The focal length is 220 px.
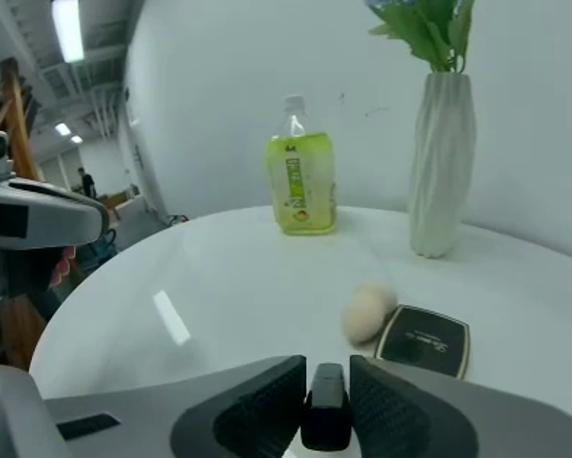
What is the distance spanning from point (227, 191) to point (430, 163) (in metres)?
0.94

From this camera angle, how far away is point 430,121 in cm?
18.2

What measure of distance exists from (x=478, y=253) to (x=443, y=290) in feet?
0.34

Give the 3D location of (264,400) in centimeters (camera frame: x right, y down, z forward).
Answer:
(-1.0, 6.1, 6.7)

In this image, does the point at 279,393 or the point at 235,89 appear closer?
the point at 279,393

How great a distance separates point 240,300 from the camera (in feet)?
0.81

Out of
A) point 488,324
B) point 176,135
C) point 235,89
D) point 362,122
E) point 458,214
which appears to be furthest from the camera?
point 176,135

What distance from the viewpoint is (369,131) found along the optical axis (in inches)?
15.63

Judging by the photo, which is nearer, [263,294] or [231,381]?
[231,381]

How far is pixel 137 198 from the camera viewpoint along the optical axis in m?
3.90

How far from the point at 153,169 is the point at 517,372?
3075 millimetres

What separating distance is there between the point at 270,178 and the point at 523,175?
0.39 metres

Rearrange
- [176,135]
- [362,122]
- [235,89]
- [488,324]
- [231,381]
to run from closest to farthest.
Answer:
[231,381]
[488,324]
[362,122]
[235,89]
[176,135]

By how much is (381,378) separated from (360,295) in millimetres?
108

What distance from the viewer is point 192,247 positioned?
1.310ft

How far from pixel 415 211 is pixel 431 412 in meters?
0.24

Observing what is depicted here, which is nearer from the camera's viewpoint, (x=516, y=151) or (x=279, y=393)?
(x=279, y=393)

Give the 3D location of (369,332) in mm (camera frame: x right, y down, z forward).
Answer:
(64, 81, 152)

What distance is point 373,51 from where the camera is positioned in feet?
1.07

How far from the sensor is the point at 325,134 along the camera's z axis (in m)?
0.31

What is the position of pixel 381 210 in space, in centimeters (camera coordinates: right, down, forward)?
(18.5, -4.0, 40.4)

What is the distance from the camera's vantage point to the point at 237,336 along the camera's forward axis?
0.659 feet

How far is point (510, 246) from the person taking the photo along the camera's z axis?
0.22 meters
